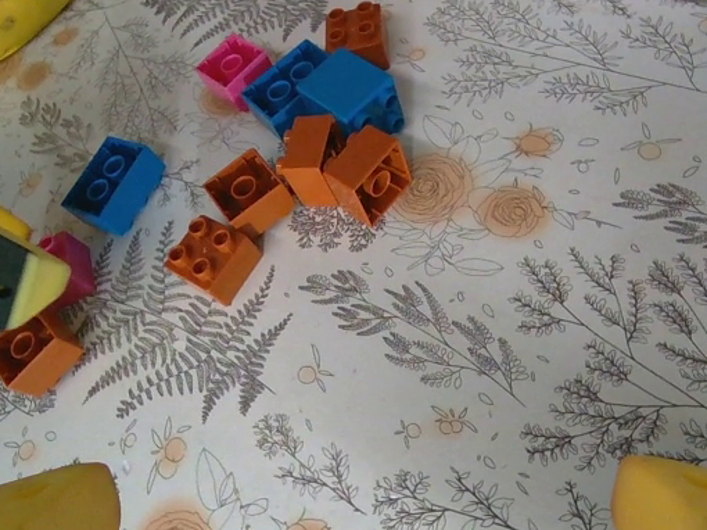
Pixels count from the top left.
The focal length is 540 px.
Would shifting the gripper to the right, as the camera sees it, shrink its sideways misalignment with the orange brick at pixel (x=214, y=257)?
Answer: no
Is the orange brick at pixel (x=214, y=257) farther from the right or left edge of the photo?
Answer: right
